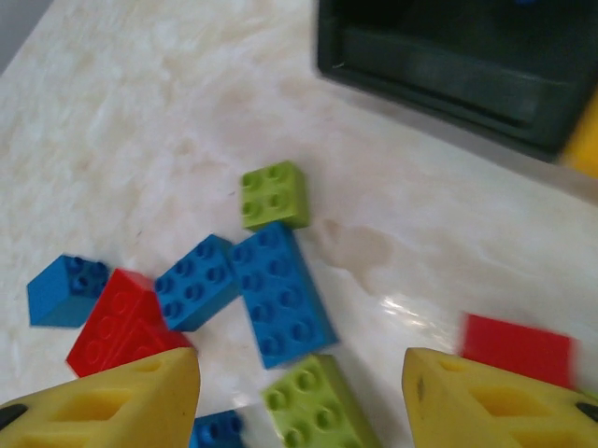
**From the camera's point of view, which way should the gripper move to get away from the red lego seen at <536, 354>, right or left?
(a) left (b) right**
(a) left

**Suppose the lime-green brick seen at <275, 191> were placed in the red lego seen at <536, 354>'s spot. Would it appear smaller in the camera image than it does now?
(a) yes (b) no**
(b) no

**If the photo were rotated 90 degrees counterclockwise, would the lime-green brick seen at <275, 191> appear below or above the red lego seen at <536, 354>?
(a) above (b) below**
(b) below

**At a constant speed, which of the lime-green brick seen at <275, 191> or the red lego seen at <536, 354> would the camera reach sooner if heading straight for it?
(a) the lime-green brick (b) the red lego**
(b) the red lego

